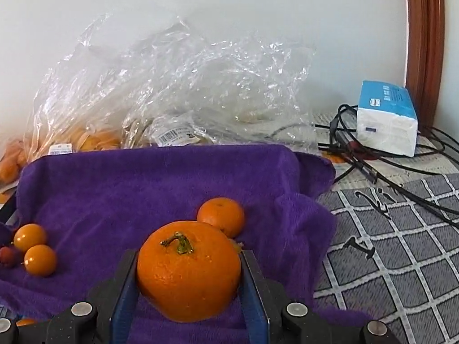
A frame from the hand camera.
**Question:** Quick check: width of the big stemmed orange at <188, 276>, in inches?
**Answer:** About 1.5 in.

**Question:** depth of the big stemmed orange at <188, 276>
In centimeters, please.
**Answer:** About 9.0 cm.

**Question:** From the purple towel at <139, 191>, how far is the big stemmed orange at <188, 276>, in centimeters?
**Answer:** Estimated: 23.2 cm.

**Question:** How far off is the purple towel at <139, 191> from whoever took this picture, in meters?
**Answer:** The camera is 0.314 m from the purple towel at <139, 191>.

